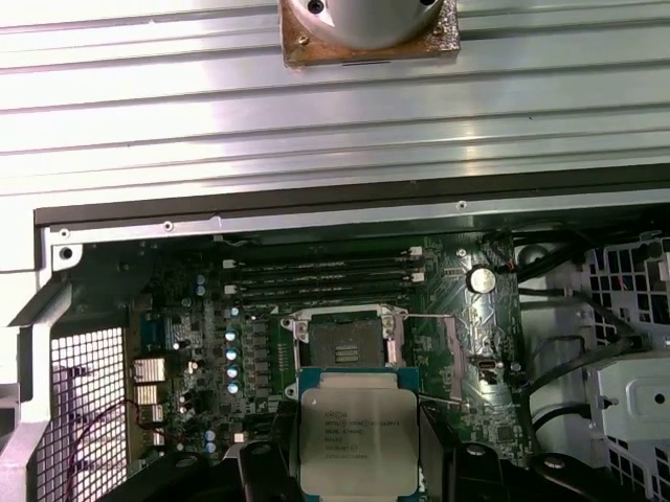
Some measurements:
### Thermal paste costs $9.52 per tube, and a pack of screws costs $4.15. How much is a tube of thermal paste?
$9.52

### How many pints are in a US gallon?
8 pints

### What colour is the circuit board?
The circuit board is green.

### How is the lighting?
Bright at the top, darker inside the case

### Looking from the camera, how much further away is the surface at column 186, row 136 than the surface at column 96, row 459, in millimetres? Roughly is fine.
108 mm.

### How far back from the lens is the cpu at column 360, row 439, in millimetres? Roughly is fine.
144 mm.

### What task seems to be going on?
Installing or removing a CPU

